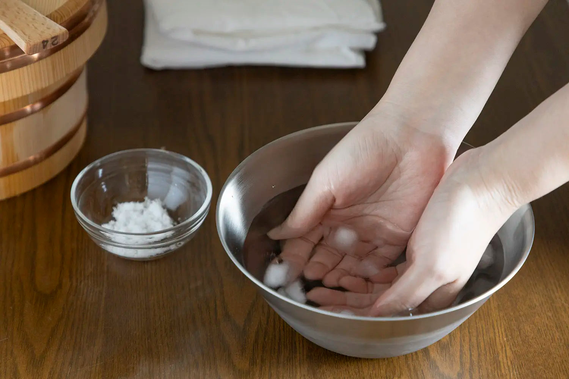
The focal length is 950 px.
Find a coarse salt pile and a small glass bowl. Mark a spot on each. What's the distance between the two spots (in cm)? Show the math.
Coarse salt pile: at (139, 225), depth ≈ 74.1 cm
Small glass bowl: at (139, 186), depth ≈ 78.8 cm
Gap in the image plane ≈ 3.1 cm
Depth gap = 78.8 − 74.1 = 4.7 cm
Total distance = √(gap in the image plane² + depth gap²) = √(3.1² + 4.7²) = 5.6 cm
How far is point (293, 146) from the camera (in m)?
0.728
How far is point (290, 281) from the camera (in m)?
0.682
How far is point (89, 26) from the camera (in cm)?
73.3
